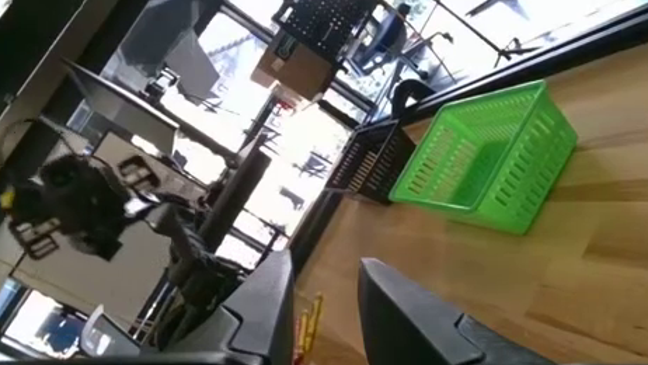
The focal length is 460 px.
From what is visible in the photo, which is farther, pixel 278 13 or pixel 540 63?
pixel 278 13

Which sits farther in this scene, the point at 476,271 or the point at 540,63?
the point at 540,63

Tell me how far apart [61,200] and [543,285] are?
1.652ft

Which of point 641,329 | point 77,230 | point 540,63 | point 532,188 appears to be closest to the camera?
point 641,329

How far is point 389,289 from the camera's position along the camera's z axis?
0.086 meters

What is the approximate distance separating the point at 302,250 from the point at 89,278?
2.647 meters

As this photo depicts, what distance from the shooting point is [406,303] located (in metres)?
0.080

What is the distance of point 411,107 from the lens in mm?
702

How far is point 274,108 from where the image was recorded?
3518mm

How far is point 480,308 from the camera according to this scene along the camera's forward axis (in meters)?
0.350

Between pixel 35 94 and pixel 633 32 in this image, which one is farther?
pixel 35 94

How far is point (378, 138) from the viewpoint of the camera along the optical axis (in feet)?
2.293

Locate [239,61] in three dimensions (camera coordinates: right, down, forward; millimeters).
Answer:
(-639, -905, 3393)

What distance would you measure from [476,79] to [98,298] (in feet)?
9.918

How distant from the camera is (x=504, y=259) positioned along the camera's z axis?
0.359m

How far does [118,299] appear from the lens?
294.1 centimetres

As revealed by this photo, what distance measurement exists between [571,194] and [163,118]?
56.37 inches

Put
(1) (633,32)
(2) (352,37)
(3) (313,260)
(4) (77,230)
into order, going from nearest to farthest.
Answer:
(1) (633,32)
(4) (77,230)
(3) (313,260)
(2) (352,37)

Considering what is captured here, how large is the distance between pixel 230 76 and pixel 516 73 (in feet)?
10.221

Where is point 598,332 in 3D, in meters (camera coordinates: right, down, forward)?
(0.152, 0.083, 0.260)

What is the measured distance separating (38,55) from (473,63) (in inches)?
109.24

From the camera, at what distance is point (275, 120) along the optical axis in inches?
135.99

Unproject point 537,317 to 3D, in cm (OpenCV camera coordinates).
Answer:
(13.7, 8.8, 30.0)
